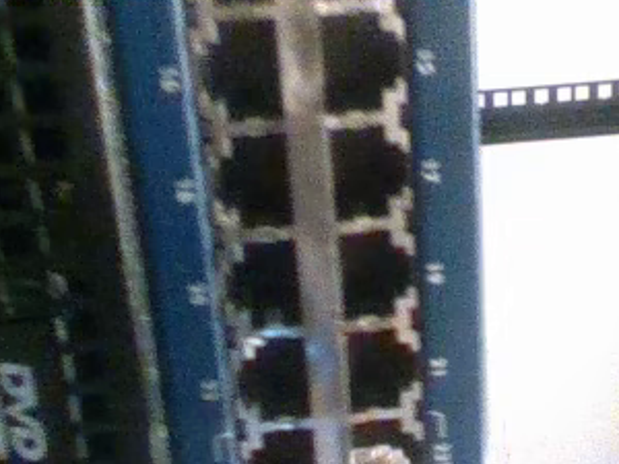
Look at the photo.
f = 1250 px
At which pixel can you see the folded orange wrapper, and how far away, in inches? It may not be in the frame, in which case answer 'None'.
None
